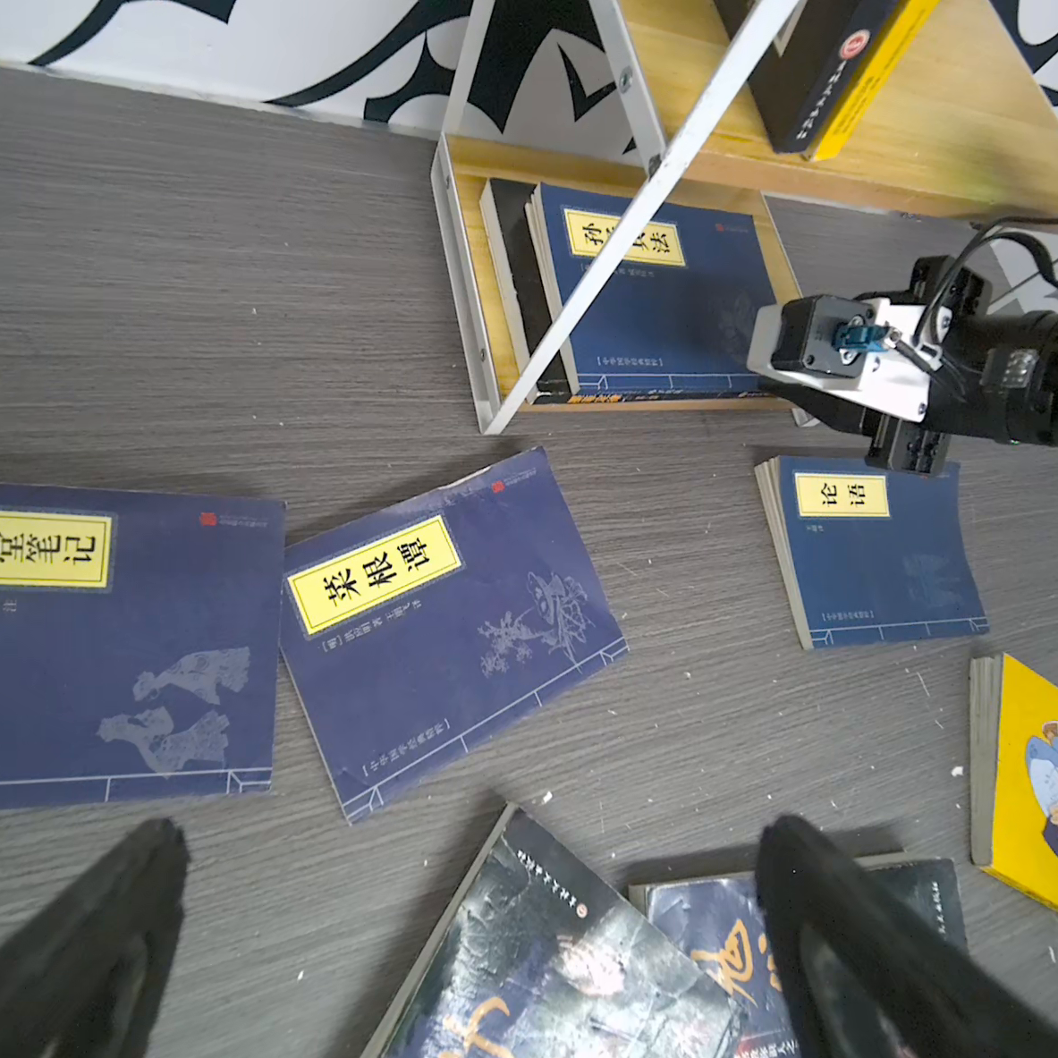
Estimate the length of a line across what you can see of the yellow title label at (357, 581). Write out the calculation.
Real size ≈ 9.1 cm
Edge pixels: (297, 606), (452, 543)
Size in pixels = √((452 − 297)² + (606 − 543)²) = 167 px
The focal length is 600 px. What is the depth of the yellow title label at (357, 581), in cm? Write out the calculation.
Depth = focal length × real size / size in pixels = 600 × 9.1 / 167 = 32.7 cm
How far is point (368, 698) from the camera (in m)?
0.306
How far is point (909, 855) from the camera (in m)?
0.387
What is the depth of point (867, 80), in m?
0.202
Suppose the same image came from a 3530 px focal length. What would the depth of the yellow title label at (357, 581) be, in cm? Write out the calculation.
Depth = focal length × real size / size in pixels = 3530 × 9.1 / 167 = 192.4 cm
